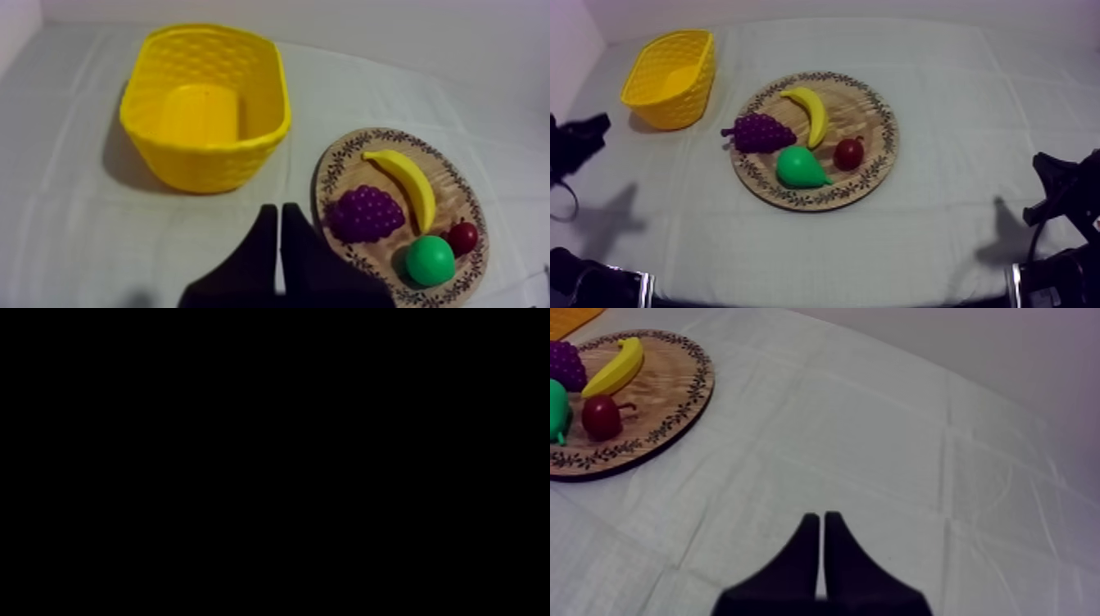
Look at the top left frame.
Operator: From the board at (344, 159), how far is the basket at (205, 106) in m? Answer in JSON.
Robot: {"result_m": 0.231}
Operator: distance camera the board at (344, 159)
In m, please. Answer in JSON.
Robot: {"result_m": 0.480}
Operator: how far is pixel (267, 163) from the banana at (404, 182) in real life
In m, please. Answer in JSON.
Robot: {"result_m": 0.218}
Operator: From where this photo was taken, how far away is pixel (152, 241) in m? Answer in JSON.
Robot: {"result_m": 0.346}
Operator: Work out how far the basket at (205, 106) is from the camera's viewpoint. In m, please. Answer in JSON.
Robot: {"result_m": 0.487}
